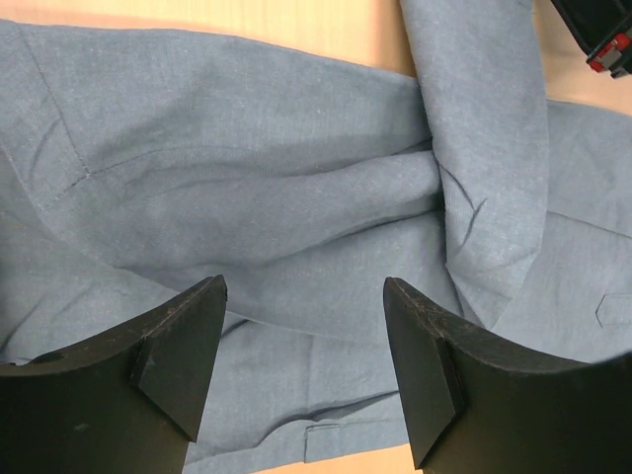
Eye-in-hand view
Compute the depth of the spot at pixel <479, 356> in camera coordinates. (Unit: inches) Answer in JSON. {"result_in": 2.8}
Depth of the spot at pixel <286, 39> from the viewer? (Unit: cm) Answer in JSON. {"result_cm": 21.2}
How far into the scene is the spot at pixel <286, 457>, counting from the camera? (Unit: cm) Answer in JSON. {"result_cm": 25.6}
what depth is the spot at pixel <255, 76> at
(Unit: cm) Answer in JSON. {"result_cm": 20.2}
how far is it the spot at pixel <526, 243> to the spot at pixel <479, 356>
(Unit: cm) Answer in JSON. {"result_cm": 17.5}
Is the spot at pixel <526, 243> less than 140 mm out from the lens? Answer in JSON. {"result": false}
